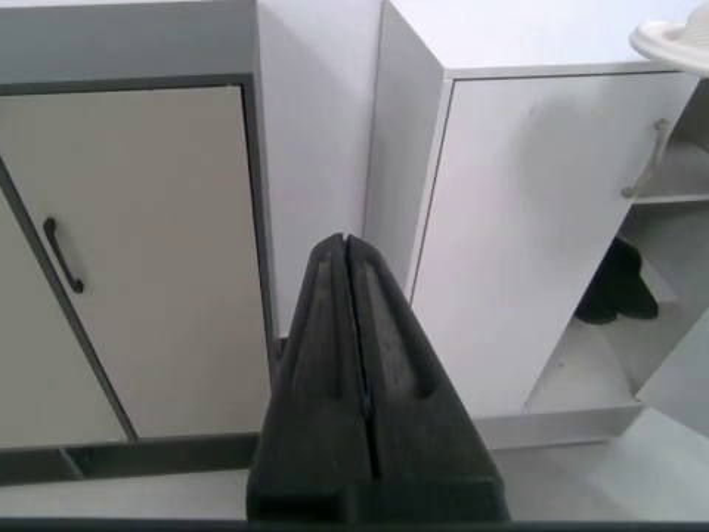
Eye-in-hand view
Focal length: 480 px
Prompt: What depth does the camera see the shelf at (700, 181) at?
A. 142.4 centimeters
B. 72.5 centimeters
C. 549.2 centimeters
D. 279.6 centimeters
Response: B. 72.5 centimeters

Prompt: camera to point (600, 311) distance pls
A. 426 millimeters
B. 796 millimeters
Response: B. 796 millimeters

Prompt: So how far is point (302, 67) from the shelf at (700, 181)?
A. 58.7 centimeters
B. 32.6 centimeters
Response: A. 58.7 centimeters

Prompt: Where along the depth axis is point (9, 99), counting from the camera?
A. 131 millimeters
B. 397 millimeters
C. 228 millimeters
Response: B. 397 millimeters

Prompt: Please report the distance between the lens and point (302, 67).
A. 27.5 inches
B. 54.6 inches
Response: A. 27.5 inches

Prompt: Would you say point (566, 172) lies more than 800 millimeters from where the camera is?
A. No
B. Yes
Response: A. No

